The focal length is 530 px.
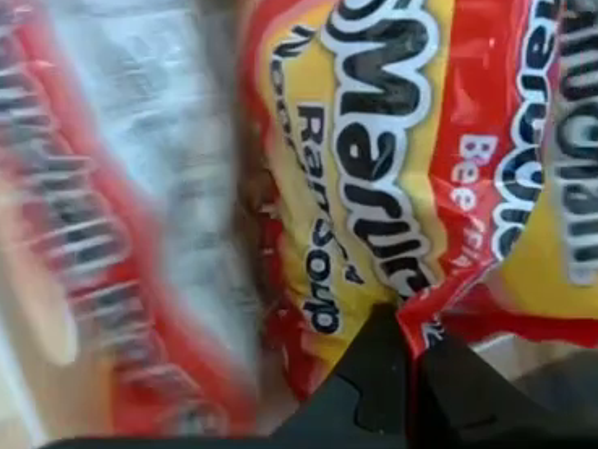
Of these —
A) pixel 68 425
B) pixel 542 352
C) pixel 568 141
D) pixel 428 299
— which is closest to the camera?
pixel 428 299

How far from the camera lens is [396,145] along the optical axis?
94mm

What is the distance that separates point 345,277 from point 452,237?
0.025 meters

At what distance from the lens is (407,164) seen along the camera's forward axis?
0.093 meters

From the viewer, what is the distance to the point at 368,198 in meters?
0.095

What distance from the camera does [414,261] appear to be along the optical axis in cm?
9.2

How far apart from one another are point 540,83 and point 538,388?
0.147 meters

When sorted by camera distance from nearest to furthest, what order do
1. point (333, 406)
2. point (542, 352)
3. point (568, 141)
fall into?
point (333, 406) < point (568, 141) < point (542, 352)

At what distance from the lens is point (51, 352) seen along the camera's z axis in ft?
0.609

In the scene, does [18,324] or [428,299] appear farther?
[18,324]

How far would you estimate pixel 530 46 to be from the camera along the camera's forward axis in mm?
91

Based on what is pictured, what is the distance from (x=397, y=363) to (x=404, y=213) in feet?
0.093

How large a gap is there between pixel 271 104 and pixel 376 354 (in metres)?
0.060

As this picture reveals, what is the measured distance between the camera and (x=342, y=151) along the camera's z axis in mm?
99

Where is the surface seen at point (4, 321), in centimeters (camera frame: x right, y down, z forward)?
(-10.1, 3.4, 18.5)

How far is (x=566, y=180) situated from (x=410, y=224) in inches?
1.67

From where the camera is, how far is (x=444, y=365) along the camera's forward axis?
7.5cm

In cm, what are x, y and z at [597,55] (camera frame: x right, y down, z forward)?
(6.4, -3.6, 10.7)

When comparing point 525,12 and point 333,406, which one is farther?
point 525,12

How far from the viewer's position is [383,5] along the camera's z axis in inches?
3.85

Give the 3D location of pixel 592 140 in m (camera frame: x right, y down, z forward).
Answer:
(0.064, -0.018, 0.108)

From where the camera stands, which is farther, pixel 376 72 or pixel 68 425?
pixel 68 425
